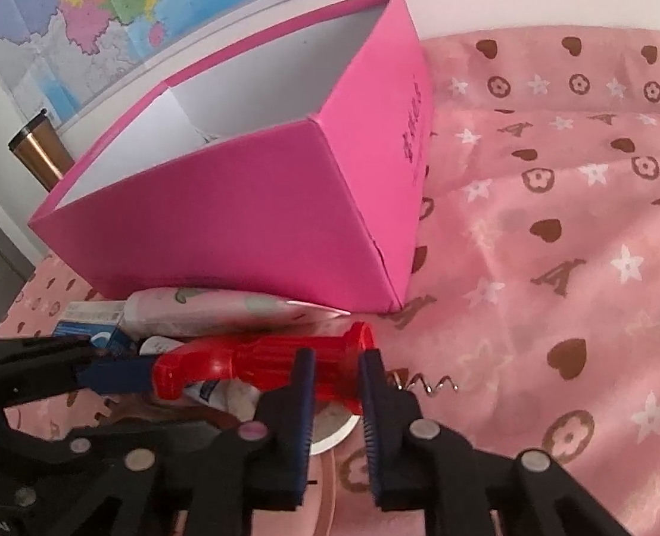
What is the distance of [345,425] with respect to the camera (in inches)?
5.34

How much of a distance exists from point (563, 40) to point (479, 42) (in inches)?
3.05

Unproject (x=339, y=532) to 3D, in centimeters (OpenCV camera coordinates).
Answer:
(0.3, 10.1, 11.4)

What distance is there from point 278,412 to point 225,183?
84 millimetres

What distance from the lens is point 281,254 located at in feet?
0.525

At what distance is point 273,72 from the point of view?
33.1 centimetres

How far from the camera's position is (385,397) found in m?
0.096

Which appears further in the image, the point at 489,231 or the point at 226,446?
the point at 489,231

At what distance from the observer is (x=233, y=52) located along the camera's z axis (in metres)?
0.321

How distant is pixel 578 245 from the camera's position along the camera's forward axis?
15.5cm

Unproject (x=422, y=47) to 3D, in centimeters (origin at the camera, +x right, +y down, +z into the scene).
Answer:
(8.3, -20.0, 28.4)

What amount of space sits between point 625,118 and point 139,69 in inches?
21.97

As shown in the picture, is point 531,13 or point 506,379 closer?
point 506,379

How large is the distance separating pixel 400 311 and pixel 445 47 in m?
0.248

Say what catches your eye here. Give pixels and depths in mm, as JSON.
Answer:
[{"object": "red plastic corkscrew", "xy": [268, 365], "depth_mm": 137}, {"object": "metal tumbler", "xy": [39, 151], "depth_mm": 413}]

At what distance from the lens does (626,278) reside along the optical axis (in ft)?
0.434

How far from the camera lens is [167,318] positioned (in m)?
0.193

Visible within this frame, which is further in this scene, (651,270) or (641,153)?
(641,153)
